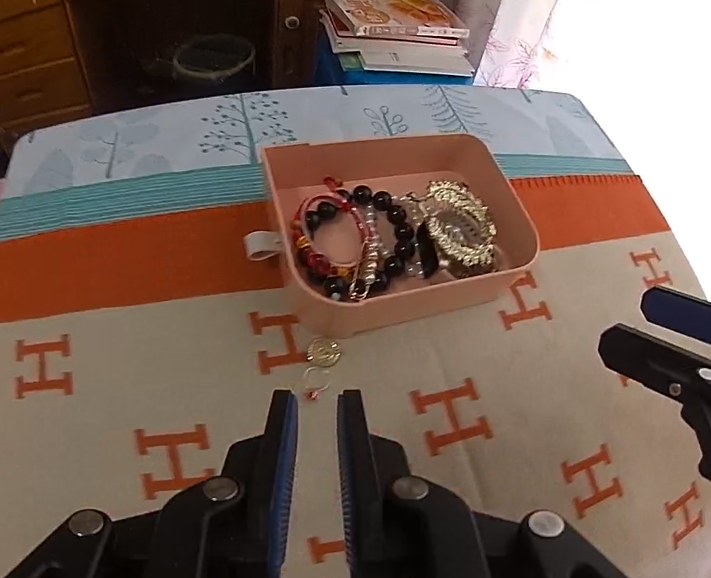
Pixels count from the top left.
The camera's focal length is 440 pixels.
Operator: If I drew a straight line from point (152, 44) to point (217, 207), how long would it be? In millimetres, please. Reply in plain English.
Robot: The estimated distance from point (217, 207) to point (152, 44) is 1158 millimetres.
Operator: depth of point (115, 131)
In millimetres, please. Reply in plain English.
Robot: Point (115, 131) is at a depth of 356 millimetres.
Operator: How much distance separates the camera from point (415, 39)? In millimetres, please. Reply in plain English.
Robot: Point (415, 39) appears at a camera distance of 740 millimetres.
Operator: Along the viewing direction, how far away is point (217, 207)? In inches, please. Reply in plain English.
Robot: Relative to the camera, point (217, 207) sits at a depth of 12.8 inches.
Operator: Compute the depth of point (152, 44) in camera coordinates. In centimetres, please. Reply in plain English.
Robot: Looking through the camera, point (152, 44) is about 110.6 centimetres away.
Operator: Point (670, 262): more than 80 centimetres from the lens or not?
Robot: No.
